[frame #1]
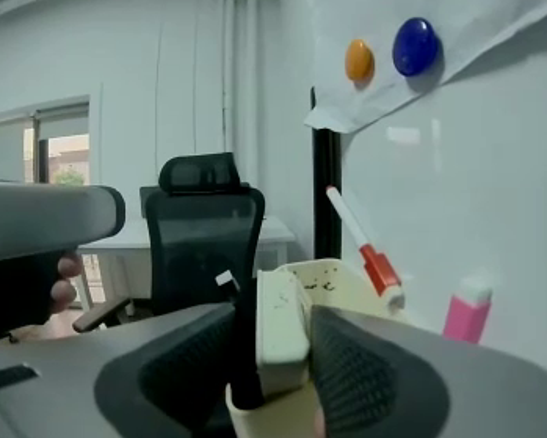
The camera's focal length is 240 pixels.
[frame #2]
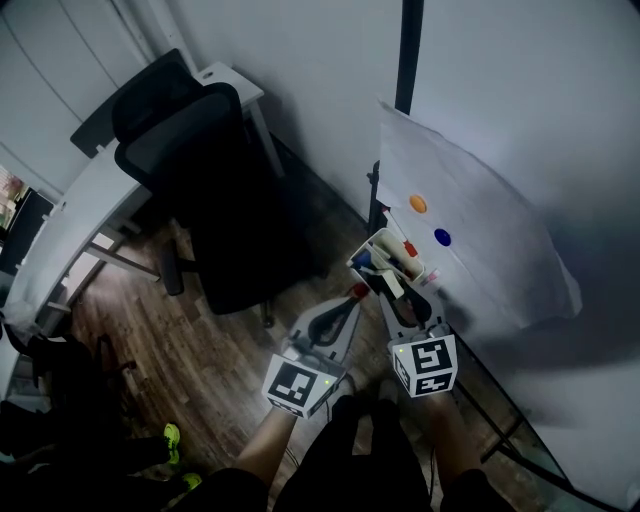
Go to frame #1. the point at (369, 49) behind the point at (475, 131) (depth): 5.5 centimetres
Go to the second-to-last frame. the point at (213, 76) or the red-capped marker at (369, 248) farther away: the point at (213, 76)
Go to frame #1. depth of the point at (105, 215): 9.7 centimetres
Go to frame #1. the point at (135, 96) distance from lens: 155.3 centimetres
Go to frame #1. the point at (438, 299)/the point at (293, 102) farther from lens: the point at (293, 102)
